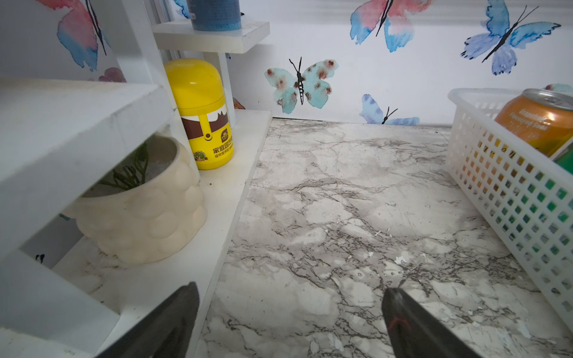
Toward which side of the frame must the yellow bottle @ (194,76) be moved to get to the basket @ (518,188)? Choose left or right.
a: right
b: left
a
From the yellow bottle @ (194,76), is the basket @ (518,188) down or up in the frame?
a: down
b: up
a
If the gripper moves 0.05 m forward, will its fingertips undershoot the basket @ (518,188)?
a: Yes
b: No
a
